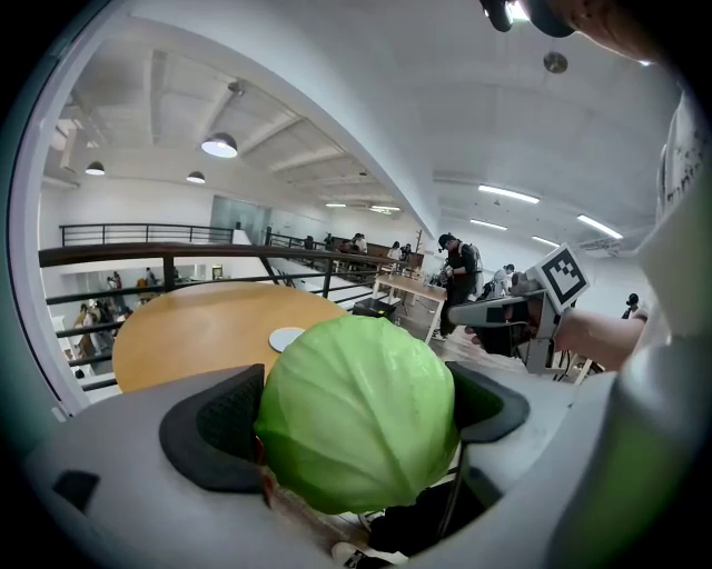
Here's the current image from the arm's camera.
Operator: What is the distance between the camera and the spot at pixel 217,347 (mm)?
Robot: 404 mm
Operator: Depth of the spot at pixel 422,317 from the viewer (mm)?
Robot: 3437 mm
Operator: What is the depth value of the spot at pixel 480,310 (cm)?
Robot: 18 cm
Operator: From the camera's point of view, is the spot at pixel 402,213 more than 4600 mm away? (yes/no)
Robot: yes
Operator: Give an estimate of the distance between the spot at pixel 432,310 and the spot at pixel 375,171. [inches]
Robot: 132 in
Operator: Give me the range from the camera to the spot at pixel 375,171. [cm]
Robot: 202 cm
